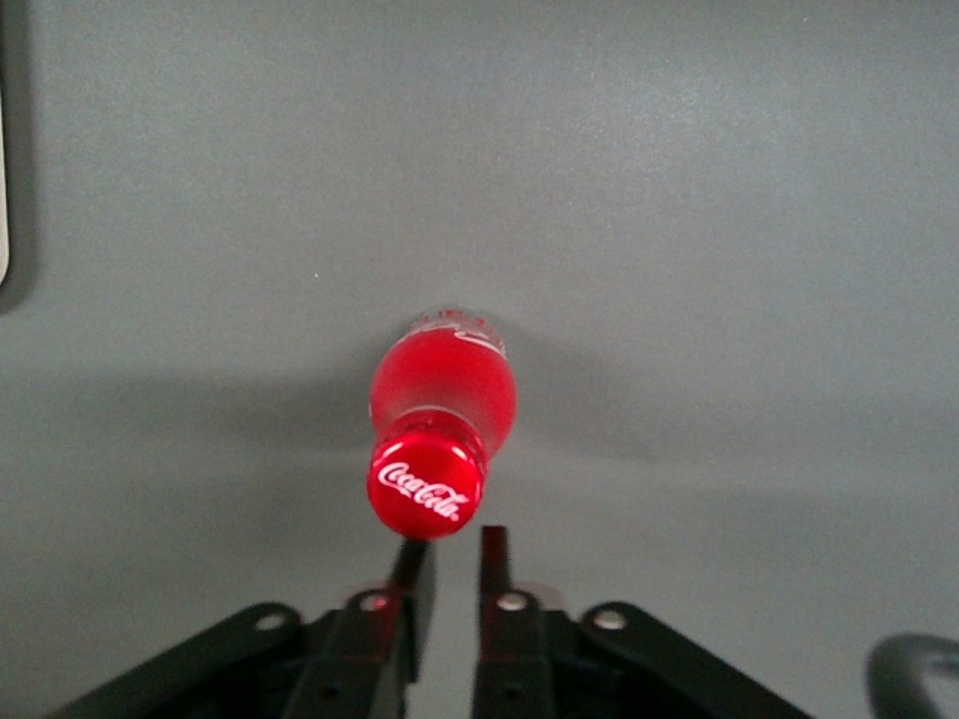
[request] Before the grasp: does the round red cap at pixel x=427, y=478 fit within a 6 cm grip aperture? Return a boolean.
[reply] true
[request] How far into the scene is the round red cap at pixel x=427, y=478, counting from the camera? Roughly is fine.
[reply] 12 cm
